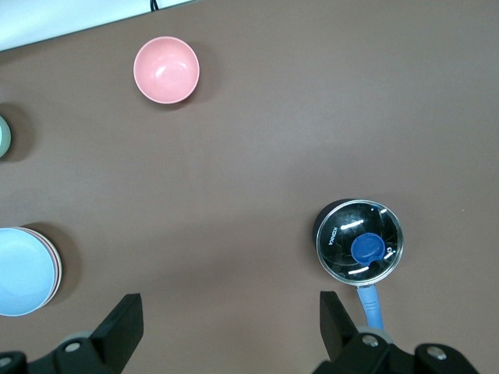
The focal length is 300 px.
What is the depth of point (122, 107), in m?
0.672
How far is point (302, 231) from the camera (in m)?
0.677
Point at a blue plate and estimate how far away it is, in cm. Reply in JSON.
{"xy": [23, 271], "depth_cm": 67.8}
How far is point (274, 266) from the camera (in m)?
0.684
